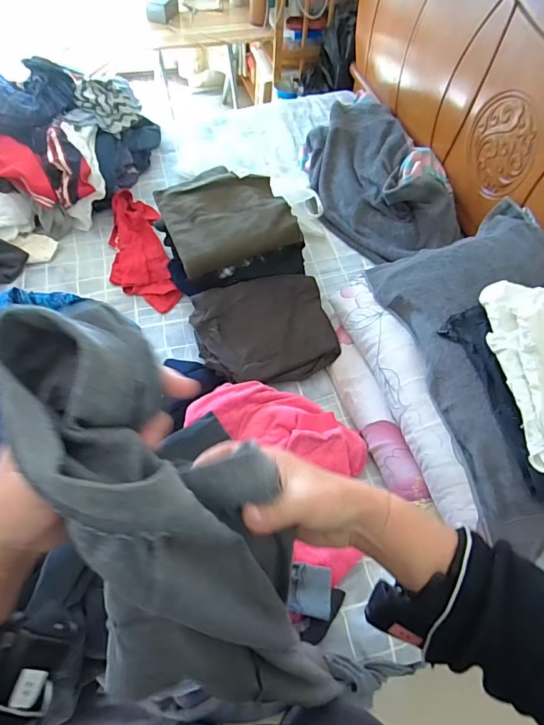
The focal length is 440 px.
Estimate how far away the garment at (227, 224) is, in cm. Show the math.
Edge pixels: (171, 244), (287, 202)
Physical size ≈ 30.8 cm
Size in pixels = √((287 − 171)² + (244 − 202)²) = 123 px
Depth = focal length × physical size ÷ size in pixels = 440 × 30.8 ÷ 123 = 110.2 cm
